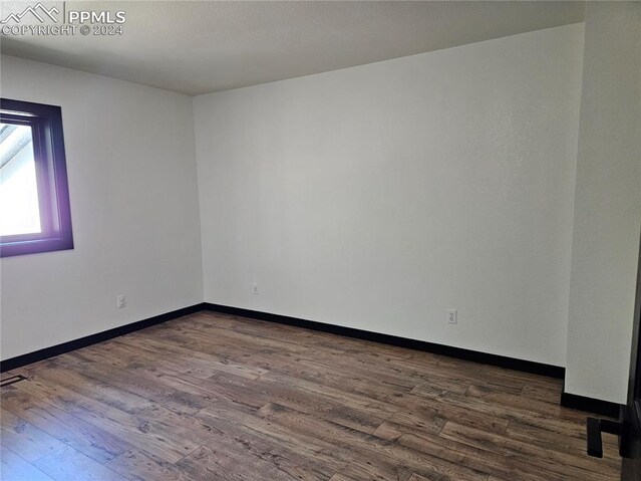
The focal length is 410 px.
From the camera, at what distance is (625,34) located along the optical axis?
218 centimetres

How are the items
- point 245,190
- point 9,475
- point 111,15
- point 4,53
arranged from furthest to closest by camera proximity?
point 245,190, point 4,53, point 111,15, point 9,475

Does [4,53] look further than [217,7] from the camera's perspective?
Yes

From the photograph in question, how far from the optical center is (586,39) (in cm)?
227

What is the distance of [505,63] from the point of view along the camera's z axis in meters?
2.92

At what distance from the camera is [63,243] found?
349 cm

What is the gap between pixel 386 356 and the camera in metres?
3.39

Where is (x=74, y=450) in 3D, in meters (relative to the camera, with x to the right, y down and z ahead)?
(-1.33, 1.13, 2.20)

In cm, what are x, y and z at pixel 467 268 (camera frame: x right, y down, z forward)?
(116, 22, 320)

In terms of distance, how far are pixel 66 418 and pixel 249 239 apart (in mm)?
2351

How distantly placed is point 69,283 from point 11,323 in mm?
514

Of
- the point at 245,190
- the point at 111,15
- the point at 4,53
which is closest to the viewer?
the point at 111,15

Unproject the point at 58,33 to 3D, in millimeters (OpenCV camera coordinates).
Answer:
(-1726, -1363, 2682)

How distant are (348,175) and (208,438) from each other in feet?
7.79

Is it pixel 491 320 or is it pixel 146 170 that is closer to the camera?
pixel 491 320

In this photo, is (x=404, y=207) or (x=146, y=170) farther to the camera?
(x=146, y=170)

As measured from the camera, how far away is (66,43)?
287 centimetres

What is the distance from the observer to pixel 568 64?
8.91ft

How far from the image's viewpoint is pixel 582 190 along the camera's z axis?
7.75 feet

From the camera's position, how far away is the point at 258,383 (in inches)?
116

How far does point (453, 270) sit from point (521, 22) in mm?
1784

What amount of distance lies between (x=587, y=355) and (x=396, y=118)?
2.18 meters

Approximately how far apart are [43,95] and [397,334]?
3567mm
